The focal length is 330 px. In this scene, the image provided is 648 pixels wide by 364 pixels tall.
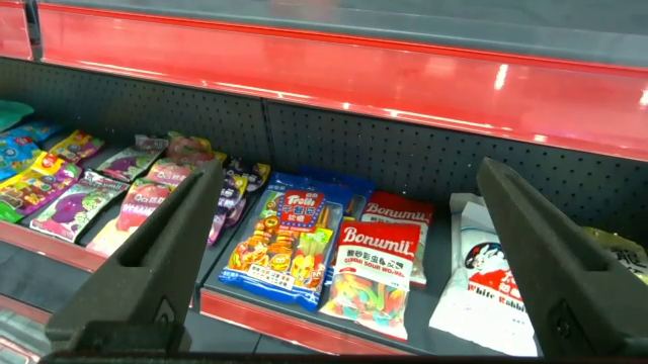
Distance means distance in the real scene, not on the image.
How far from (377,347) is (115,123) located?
745 mm

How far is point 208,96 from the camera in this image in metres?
0.68

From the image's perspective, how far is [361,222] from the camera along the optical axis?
57.2 cm

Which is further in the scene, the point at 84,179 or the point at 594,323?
the point at 84,179

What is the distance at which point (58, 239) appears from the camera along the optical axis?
1.923ft

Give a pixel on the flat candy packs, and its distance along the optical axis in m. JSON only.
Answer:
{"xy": [294, 248], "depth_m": 0.539}

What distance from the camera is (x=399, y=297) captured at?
1.621 feet

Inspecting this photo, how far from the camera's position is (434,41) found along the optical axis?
0.17 meters

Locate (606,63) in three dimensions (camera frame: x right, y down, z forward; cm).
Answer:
(13.0, -5.5, 15.4)

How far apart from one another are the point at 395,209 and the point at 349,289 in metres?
0.20

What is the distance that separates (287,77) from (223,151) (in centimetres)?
58.3

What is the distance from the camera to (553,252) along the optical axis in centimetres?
8.0

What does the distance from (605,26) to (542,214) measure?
154 millimetres

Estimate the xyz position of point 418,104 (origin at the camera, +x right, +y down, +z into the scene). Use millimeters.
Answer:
(51, -42, 180)

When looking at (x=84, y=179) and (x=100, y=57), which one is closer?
(x=100, y=57)

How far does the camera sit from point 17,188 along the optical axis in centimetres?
66.6

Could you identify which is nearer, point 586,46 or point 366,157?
point 586,46

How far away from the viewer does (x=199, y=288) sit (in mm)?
524
